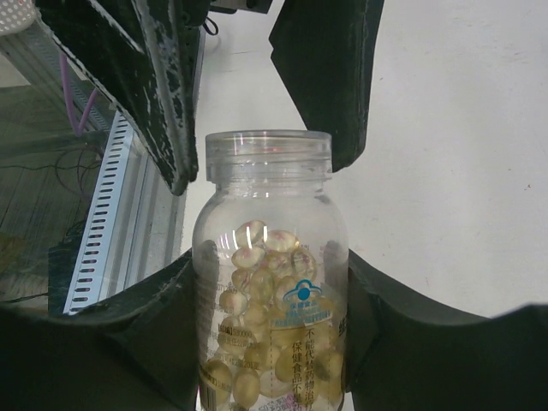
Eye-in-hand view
### I'd like to know the distance between the surface at <172, 21> and the surface at <231, 379>.
Best guess: 94 mm.

### How far back is the surface at <163, 255> relative to the surface at <241, 294>, as seen by the camera?
296 mm farther.

### How far into the scene is the surface at <231, 379>, counting from the camera?
The depth is 93 mm.

### how far away is the surface at <163, 255> from the surface at <330, 398>
About 321 mm, straight-line.

